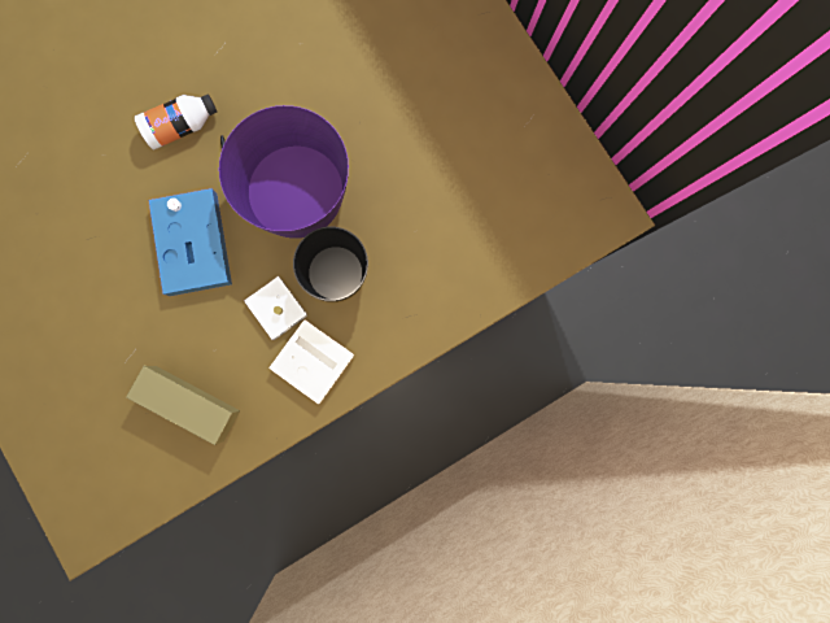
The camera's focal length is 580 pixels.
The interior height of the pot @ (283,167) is 4.3 in.
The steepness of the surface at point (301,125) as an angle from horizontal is 82°.
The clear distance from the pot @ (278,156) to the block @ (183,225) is 1.7 in.
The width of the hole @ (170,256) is 0.9 in.
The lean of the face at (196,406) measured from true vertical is 90°.
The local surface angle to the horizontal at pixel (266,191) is 0°.
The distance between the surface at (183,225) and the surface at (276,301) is 7.4 in.
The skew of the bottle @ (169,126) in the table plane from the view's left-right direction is 25°.
